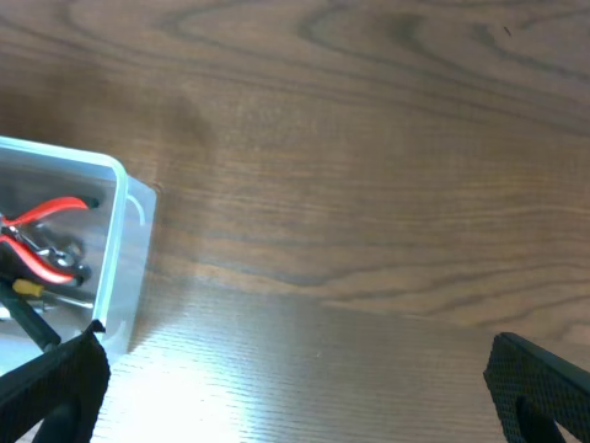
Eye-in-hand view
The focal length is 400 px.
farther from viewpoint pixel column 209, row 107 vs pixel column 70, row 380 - pixel column 209, row 107
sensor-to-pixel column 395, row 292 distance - 367 mm
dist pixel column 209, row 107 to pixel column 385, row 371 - 296 mm
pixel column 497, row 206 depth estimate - 369 mm
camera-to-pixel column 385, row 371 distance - 362 mm
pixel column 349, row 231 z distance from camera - 372 mm
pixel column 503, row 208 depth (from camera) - 369 mm
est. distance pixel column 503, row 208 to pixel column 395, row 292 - 127 mm
